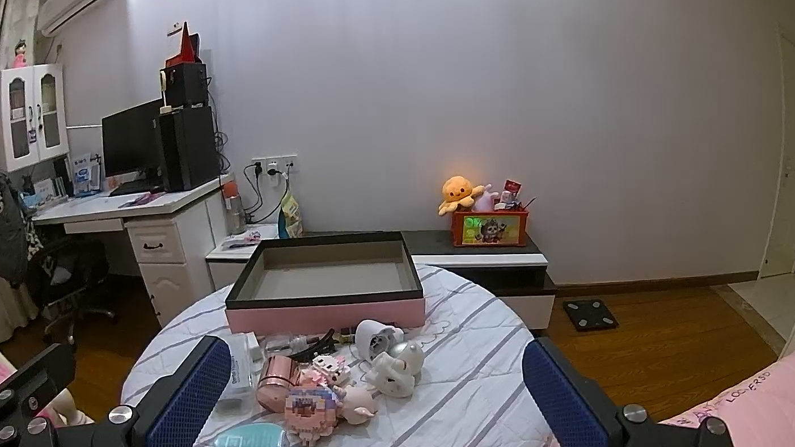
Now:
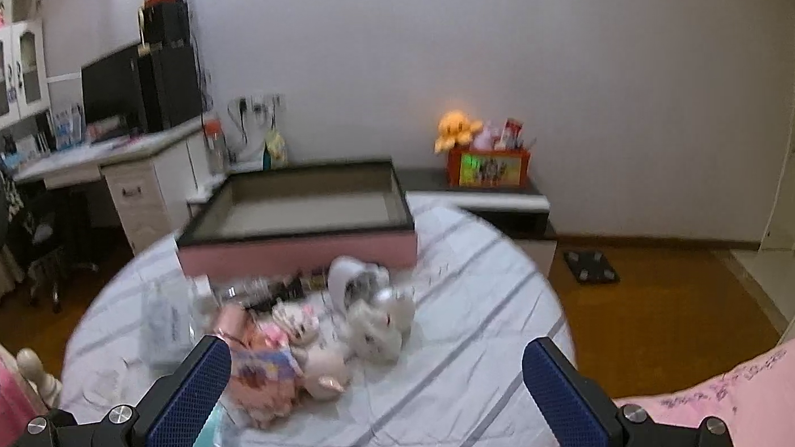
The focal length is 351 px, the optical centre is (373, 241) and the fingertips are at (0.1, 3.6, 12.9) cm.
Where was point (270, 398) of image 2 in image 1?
[318, 423]
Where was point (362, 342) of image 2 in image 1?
[384, 383]
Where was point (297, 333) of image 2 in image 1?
[333, 376]
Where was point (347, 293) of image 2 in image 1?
[372, 347]
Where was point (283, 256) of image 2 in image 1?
[315, 316]
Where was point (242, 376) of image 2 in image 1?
[295, 408]
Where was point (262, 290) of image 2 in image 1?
[302, 343]
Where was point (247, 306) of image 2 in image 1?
[290, 355]
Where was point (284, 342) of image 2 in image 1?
[323, 383]
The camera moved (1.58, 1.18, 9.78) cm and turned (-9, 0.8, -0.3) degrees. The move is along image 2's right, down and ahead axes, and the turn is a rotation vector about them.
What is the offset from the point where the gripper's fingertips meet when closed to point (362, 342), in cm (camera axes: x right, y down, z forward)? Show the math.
Match in image 1: (384, 383)
Lens distortion: too large to triangulate
Depth ≈ 27.5 cm
Right of the camera ≈ -0.9 cm
Down from the camera ≈ 8.1 cm
Offset = (right, down, depth) - fingertips = (-0.9, 8.1, 27.5) - (0.1, 3.6, 12.9) = (-1.0, 4.5, 14.6) cm
Is that point where the fingertips would close? no
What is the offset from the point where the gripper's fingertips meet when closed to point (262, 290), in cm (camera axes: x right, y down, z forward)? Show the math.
Match in image 1: (302, 343)
Lens distortion: small
Without the rotation = (302, 343) rotated by (9, -0.8, 0.3) degrees = (299, 285)
Parallax in x = 299 - 262 = 37 px
Pixels from centre = 299 - 373 = -74 px
Depth = (focal length * move right - pixels from centre * move ahead) / parallax = (351 * 1.58 - (-74) * 9.78) / 37 = (554.58 - (-723.72)) / 37 = 1278.3 / 37 = 34.5 cm
Right of the camera ≈ -11.5 cm
Down from the camera ≈ 5.0 cm
Offset = (right, down, depth) - fingertips = (-11.5, 5.0, 34.5) - (0.1, 3.6, 12.9) = (-11.6, 1.4, 21.6) cm
Is that point where the fingertips would close? no
